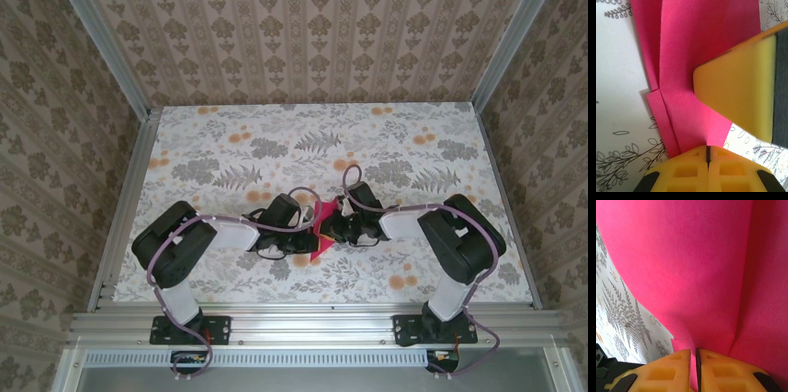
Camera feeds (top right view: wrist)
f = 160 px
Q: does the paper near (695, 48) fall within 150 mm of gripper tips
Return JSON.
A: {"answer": true}
